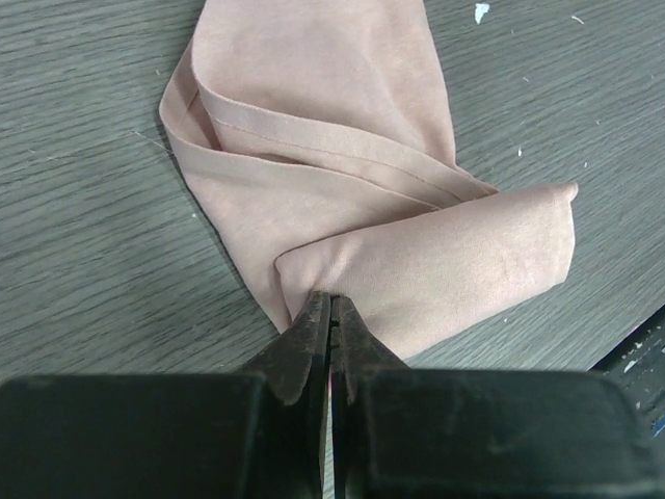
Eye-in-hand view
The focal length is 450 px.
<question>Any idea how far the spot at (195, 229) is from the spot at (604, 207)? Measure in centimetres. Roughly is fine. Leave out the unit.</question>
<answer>21</answer>
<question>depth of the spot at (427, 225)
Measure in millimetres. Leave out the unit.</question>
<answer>140</answer>
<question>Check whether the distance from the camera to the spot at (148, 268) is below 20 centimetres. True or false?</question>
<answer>True.</answer>
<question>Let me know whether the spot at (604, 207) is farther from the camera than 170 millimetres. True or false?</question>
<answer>True.</answer>
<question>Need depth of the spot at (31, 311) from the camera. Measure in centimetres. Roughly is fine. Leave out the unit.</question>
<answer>12</answer>
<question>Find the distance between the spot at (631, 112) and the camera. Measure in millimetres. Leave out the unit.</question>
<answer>244</answer>
